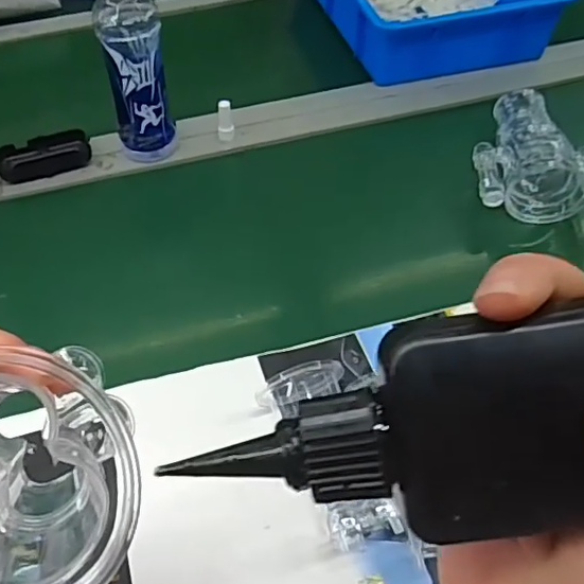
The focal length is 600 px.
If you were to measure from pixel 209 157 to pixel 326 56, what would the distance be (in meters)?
0.423

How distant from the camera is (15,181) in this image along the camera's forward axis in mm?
690

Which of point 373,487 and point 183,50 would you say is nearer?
point 373,487

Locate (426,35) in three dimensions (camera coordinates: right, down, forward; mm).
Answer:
(169, -328, 790)

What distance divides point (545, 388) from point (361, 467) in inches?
1.73

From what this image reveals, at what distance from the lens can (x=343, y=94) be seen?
81.9cm

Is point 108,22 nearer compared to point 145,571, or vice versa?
point 145,571

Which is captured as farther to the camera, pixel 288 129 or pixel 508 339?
pixel 288 129

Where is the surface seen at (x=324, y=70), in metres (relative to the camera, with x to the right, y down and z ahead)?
(0.054, -0.388, 1.065)

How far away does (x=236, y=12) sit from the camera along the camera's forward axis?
1.014 m

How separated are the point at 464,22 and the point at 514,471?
773 millimetres

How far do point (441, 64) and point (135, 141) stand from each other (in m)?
0.423

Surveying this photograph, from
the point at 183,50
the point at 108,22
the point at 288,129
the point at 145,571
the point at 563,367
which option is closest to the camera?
the point at 563,367

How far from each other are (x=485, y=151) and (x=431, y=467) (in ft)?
1.978

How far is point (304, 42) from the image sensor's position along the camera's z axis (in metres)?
1.049

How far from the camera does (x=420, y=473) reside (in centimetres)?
14.5

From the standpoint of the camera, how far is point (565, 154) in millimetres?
662

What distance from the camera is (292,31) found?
1040 millimetres

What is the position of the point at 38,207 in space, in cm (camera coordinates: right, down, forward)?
(-31.1, -10.4, 71.0)

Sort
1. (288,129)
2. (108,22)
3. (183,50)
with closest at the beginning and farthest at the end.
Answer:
(108,22) → (288,129) → (183,50)

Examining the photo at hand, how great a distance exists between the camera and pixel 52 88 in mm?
988

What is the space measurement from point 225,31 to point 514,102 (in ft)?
1.701

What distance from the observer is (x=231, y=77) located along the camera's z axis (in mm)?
1059
